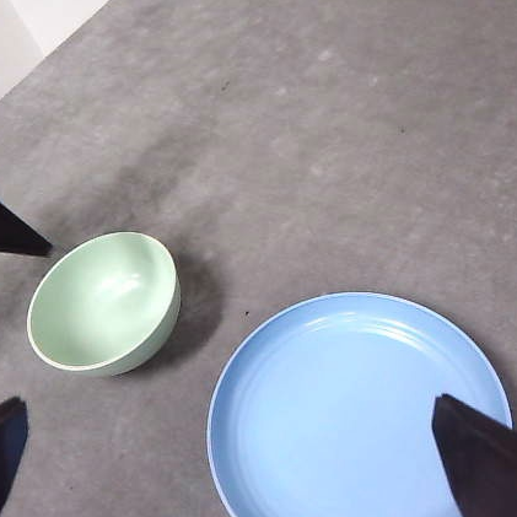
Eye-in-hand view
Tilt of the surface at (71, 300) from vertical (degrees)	39°
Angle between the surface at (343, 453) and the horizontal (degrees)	2°
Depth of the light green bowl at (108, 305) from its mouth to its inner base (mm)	48 mm
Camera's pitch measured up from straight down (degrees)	40°
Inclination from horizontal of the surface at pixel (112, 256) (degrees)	61°
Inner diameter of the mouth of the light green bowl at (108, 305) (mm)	131 mm
